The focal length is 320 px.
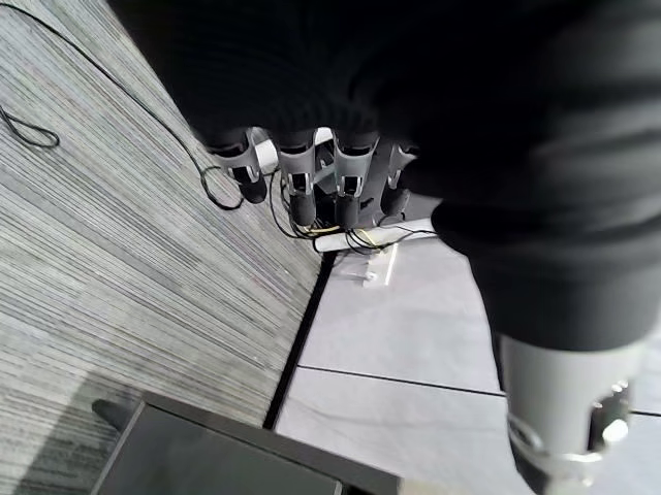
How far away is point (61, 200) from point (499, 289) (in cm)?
72.2

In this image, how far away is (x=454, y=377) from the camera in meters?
0.68

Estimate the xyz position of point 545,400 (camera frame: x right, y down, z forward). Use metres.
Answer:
(0.051, 0.033, 0.079)

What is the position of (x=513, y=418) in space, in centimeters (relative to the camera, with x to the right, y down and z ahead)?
(5.0, 4.3, 9.2)

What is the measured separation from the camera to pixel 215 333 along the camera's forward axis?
0.81m

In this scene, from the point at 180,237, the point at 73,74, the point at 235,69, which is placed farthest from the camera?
the point at 180,237

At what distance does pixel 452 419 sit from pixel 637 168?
0.69m

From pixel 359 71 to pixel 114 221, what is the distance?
0.72 meters

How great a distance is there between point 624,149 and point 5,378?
2.429 ft

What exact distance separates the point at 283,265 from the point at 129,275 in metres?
0.43

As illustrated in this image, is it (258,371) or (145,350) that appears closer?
(145,350)

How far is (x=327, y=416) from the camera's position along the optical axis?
76.5 cm

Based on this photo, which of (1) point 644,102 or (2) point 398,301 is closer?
(1) point 644,102

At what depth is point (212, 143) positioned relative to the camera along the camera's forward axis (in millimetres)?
110

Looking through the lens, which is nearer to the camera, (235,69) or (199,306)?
(235,69)

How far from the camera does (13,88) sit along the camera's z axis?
1.672 ft

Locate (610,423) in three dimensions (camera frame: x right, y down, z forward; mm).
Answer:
(67, 38, 79)

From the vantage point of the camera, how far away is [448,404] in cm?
65.8

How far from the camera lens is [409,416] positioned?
26.79 inches

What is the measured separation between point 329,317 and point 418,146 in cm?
87.0

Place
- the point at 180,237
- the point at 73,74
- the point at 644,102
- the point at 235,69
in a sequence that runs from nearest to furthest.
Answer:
1. the point at 644,102
2. the point at 235,69
3. the point at 73,74
4. the point at 180,237

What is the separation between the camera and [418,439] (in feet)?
2.12

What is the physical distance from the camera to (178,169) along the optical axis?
733 millimetres
